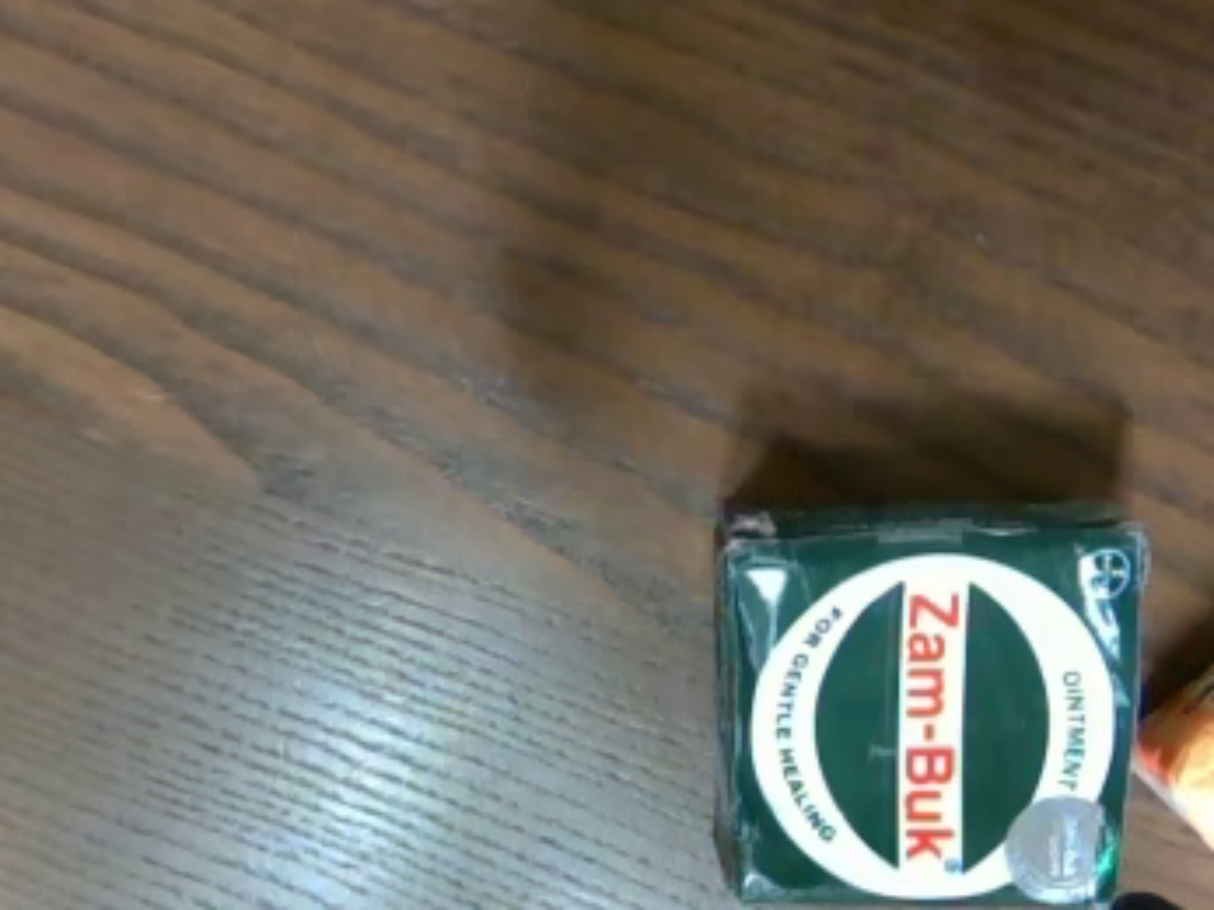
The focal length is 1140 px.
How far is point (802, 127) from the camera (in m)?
0.185
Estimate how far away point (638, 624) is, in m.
0.204
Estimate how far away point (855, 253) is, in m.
0.188
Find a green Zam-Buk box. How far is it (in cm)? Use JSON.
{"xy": [925, 628], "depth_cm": 17.2}
